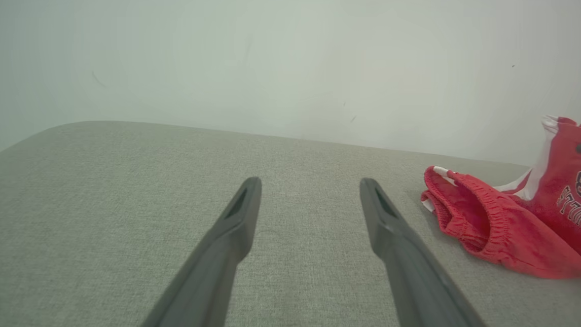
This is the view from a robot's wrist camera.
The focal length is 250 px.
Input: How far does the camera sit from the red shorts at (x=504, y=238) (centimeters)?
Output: That's 21 cm.
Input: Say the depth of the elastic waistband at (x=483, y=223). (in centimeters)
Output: It's roughly 23 cm from the lens.
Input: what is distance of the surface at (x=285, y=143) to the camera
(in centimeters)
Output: Close to 42 cm.
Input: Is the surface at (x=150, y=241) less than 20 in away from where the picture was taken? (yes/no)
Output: Yes
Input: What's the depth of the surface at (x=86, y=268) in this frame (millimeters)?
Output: Somewhere near 185 mm.
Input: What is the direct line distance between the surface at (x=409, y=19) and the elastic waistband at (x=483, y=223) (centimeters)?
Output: My estimate is 49 cm.
